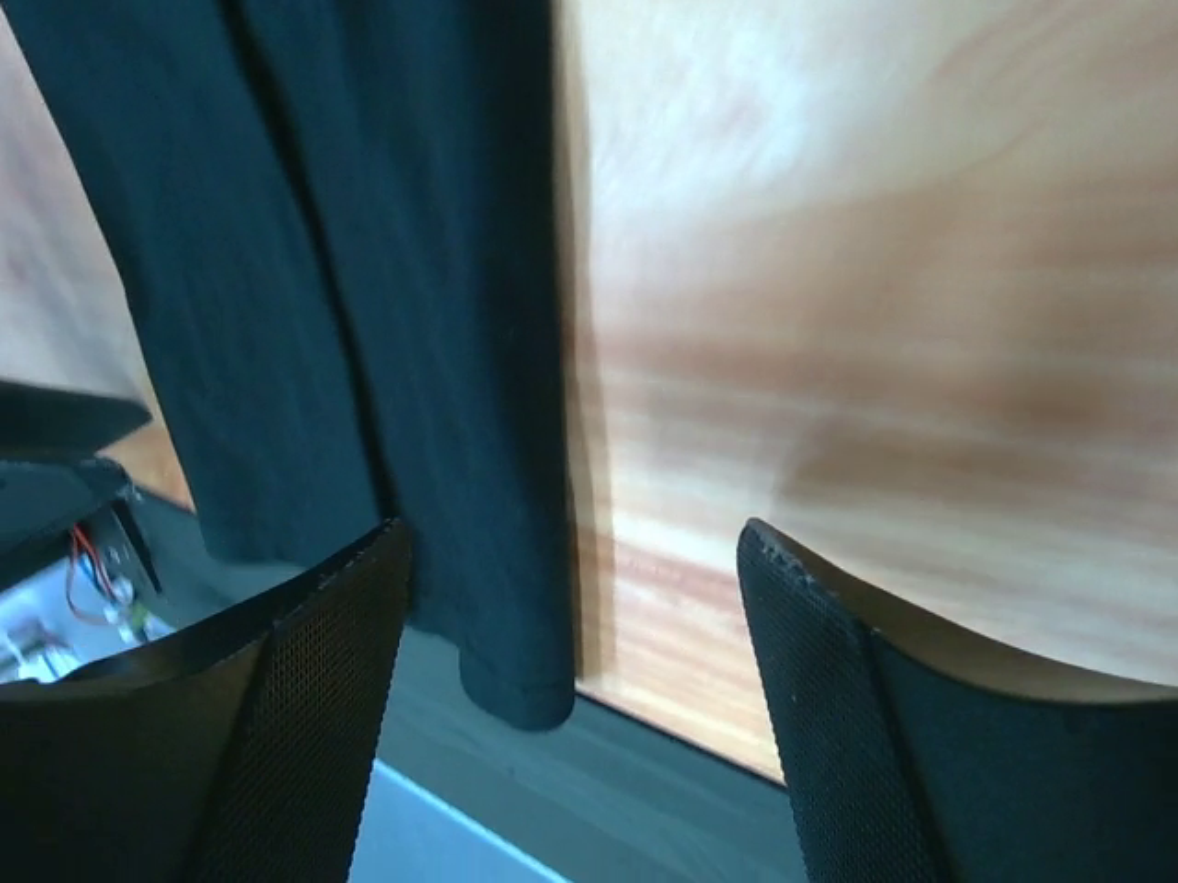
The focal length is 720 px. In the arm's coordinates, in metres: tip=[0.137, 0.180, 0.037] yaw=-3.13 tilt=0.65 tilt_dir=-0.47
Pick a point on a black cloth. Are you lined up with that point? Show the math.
Black cloth: pixel (317, 175)
Where the gripper would land if lowered vertically: (641, 472)
Offset right in the picture: about -0.087 m
Offset up in the picture: about 0.058 m
Picture right, in the arm's axes = (cos(yaw), sin(yaw)) = (cos(-3.13), sin(-3.13)) = (-1.000, -0.012)
Picture up, in the arm's axes = (-sin(yaw), cos(yaw)) = (0.012, -1.000)
Move = offset right * picture right + offset up * picture up = -0.087 * (-1.000, -0.012) + 0.058 * (0.012, -1.000) = (0.088, -0.057) m
Goal = tip + move = (0.137, 0.180) + (0.088, -0.057) = (0.225, 0.123) m
Length of the move = sqrt(0.088^2 + (-0.057)^2) = 0.105 m
Lined up (within 0.02 m)? 0.105 >= 0.02, so no
